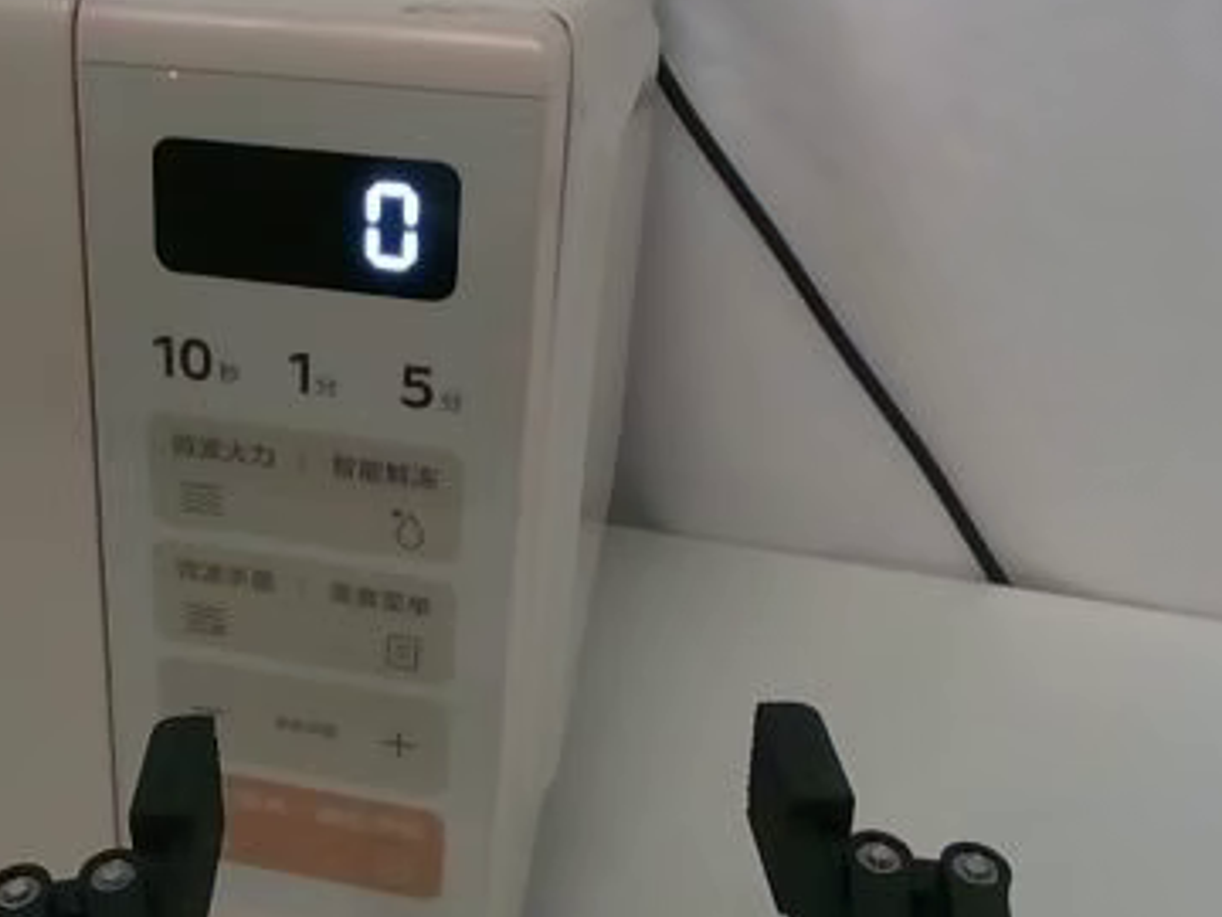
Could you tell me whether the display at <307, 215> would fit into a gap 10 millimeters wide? no
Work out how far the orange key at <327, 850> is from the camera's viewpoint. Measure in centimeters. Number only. 26.7
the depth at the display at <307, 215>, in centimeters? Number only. 22.0
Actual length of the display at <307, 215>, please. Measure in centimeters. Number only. 5.2
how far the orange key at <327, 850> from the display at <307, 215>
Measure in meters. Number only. 0.132
